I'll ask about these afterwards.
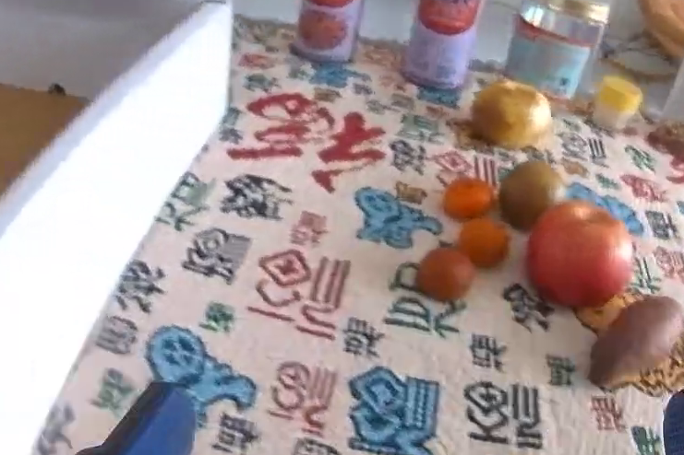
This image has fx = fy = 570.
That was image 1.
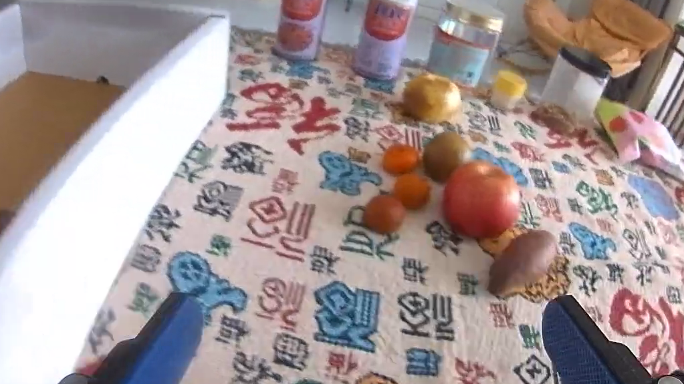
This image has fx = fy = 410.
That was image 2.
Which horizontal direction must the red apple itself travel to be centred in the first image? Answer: left
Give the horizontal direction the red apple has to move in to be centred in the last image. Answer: left
